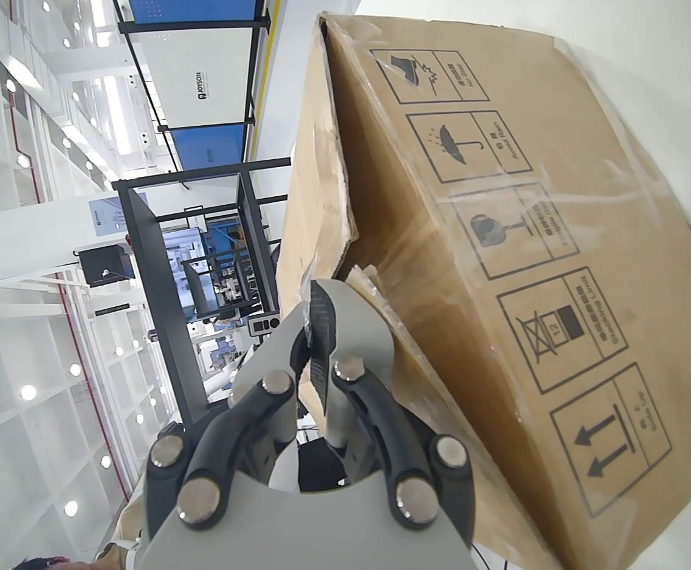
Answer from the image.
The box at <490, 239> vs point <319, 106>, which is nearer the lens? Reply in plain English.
The box at <490, 239>, by the look of it.
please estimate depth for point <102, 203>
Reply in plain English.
About 281.3 centimeters.
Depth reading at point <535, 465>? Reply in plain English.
About 8.1 centimeters.
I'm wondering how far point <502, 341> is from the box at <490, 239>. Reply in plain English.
Around 3.3 centimeters, point to point.
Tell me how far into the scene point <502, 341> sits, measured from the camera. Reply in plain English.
Around 8.6 centimeters.
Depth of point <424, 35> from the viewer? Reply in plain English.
12.5 centimeters, roughly.
